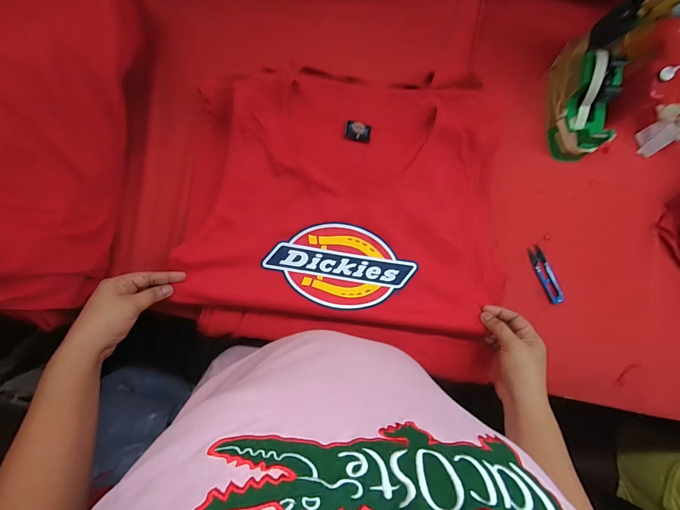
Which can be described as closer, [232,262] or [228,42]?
[232,262]

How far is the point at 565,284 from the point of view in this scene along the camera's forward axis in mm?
560

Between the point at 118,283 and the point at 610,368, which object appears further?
the point at 610,368

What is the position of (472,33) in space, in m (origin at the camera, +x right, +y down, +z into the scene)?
(0.225, -0.377, 0.584)

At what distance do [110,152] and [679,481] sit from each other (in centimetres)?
124.3

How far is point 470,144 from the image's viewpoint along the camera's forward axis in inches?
20.92

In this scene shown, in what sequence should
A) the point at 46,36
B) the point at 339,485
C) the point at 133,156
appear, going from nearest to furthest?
1. the point at 339,485
2. the point at 46,36
3. the point at 133,156

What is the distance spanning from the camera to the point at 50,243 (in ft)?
1.399

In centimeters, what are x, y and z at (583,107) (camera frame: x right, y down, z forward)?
(37.4, -22.6, 53.4)

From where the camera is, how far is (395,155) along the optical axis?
532 mm

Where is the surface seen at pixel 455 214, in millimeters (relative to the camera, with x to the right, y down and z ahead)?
(183, -64, 535)

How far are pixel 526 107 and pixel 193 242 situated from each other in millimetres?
587

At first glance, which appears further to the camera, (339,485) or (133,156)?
(133,156)

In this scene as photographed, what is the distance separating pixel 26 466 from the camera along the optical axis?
29.8 cm

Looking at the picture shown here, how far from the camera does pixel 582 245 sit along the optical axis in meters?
0.559

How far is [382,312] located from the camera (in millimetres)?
522

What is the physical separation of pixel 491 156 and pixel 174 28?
1.796 ft

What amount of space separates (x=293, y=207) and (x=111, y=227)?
285 mm

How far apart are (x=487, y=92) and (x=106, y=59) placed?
56.3cm

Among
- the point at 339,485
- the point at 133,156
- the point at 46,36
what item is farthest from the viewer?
the point at 133,156

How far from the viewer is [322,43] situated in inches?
24.27

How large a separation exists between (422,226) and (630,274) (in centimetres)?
35.4

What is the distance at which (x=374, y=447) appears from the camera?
0.203 meters
